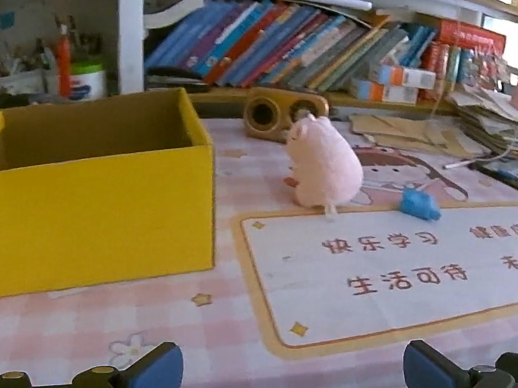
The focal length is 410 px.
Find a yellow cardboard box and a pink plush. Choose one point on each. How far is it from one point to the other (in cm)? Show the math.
Yellow cardboard box: at (58, 197), depth ≈ 27.0 cm
Pink plush: at (328, 171), depth ≈ 44.2 cm
Gap across the image ≈ 21.7 cm
Depth gap = 44.2 - 27.0 = 17.2 cm
Distance = √(gap across the image² + depth gap²) = √(21.7² + 17.2²) = 27.7 cm
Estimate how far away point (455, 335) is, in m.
0.32
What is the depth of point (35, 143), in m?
0.41
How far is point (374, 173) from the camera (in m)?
0.59
